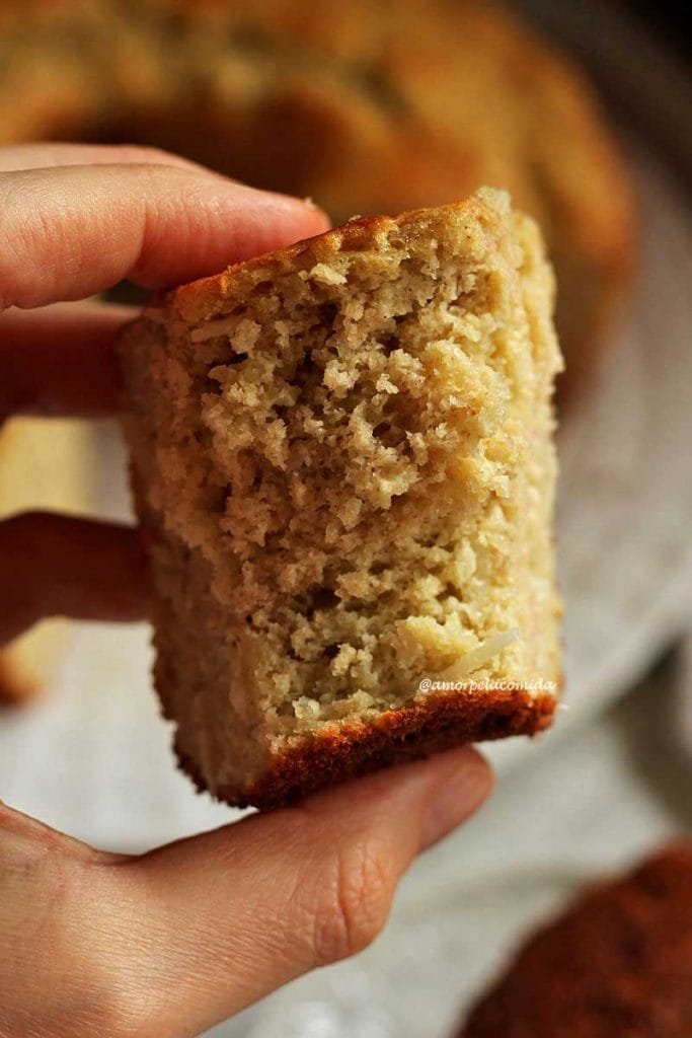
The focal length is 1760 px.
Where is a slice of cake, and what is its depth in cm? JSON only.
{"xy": [350, 498], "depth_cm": 22.3}
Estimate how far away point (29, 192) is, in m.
0.23
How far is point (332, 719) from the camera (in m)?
0.23
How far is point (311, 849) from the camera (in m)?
0.24
